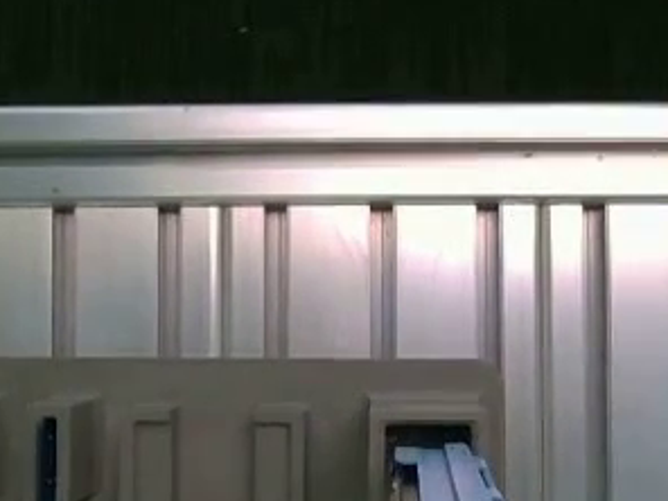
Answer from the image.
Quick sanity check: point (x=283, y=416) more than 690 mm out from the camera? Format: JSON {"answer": false}
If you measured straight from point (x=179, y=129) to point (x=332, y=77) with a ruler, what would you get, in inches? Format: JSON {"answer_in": 33}
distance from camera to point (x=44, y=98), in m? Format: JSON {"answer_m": 1.20}
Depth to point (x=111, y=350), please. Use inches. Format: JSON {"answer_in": 13}
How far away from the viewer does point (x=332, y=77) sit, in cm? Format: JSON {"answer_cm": 117}
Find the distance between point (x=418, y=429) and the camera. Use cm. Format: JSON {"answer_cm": 30}
